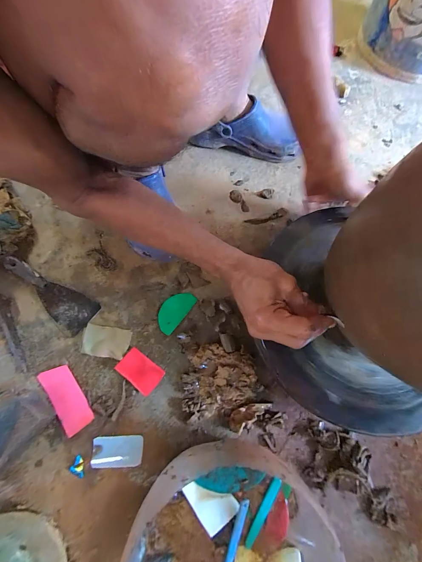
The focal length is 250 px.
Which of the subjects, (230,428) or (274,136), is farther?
(274,136)

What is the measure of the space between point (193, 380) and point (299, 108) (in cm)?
44.8

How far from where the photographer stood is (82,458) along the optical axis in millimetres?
385

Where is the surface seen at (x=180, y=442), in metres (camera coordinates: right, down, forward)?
(-0.049, 0.258, 0.401)

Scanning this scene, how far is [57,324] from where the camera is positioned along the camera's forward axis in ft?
1.442

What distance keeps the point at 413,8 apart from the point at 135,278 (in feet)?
2.695

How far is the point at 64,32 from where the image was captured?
11.3 cm

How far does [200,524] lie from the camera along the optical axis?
357 mm

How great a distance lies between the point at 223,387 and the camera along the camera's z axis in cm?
40.5

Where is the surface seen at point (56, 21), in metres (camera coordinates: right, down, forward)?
(-0.068, -0.115, 0.111)

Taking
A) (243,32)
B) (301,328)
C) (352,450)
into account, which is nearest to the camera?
(243,32)

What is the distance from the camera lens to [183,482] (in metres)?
0.278

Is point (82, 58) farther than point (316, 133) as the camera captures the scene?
No

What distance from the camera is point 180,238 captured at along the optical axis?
1.031ft

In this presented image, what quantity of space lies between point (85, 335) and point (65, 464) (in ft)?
0.630

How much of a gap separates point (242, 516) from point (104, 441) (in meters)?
0.227

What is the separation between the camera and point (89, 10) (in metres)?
0.100

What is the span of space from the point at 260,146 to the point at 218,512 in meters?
0.642

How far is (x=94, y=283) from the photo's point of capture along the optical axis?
464 millimetres

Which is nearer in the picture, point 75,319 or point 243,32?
point 243,32

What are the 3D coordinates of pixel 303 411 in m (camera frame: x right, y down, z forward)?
(0.155, 0.217, 0.418)

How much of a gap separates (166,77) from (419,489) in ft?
2.017

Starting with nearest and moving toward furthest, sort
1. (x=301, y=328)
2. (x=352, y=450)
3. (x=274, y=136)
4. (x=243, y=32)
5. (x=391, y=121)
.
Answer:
(x=243, y=32) < (x=301, y=328) < (x=352, y=450) < (x=274, y=136) < (x=391, y=121)
